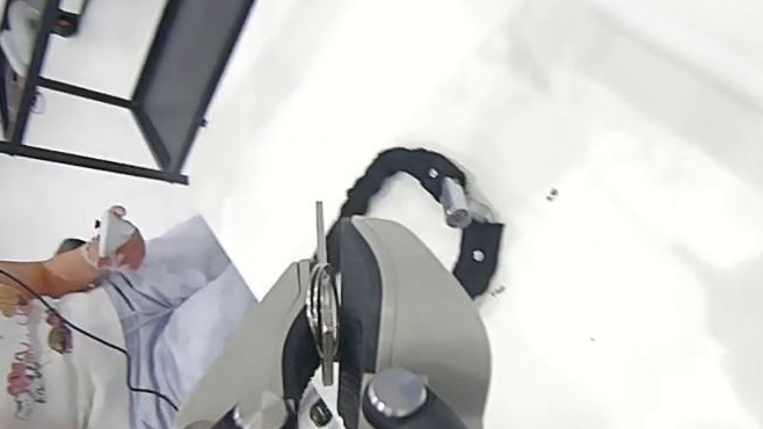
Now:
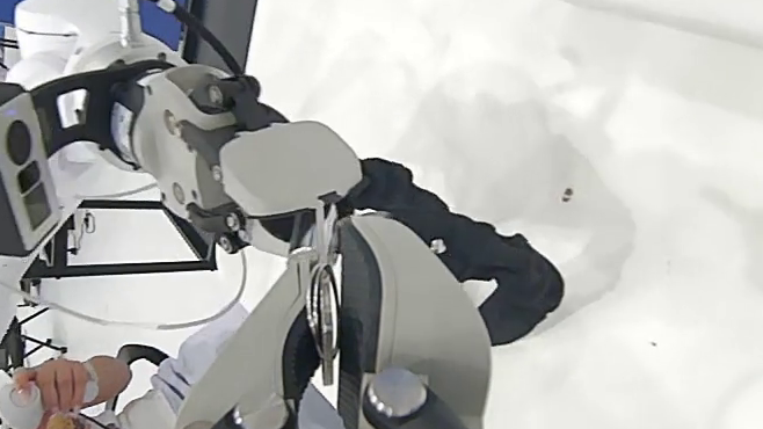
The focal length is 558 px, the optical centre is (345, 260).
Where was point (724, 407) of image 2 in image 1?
[640, 404]
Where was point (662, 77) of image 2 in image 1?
[664, 111]
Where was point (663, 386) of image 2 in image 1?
[594, 377]
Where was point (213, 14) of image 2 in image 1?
out of view
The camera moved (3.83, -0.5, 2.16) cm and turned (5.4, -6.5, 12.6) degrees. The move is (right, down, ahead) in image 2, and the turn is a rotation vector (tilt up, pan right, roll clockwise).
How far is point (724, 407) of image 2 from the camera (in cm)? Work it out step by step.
In image 1: (640, 404)
Lens distortion: too large to triangulate
Estimated depth ≈ 29.5 cm
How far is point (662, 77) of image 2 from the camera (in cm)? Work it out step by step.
In image 1: (664, 111)
Lens distortion: too large to triangulate
Estimated depth ≈ 31.3 cm
